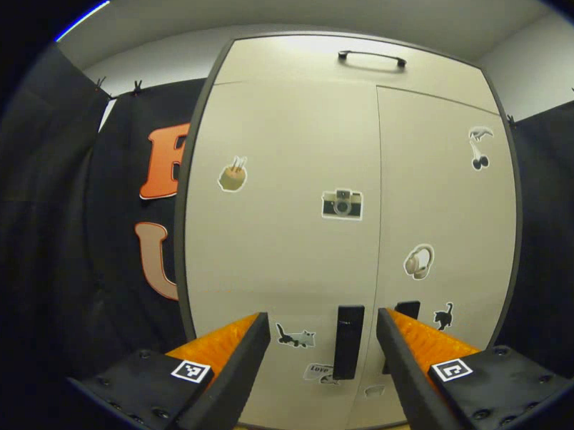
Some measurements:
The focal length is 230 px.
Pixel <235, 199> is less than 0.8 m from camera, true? Yes
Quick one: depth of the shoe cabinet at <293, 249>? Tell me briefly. Maybe 0.337 m.
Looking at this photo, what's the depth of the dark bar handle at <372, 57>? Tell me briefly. Around 0.346 m.
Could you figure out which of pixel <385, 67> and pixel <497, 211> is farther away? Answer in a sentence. I'd go with pixel <385, 67>.
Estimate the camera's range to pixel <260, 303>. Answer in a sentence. The camera is 0.336 m from pixel <260, 303>.
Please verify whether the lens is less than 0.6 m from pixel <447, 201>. Yes
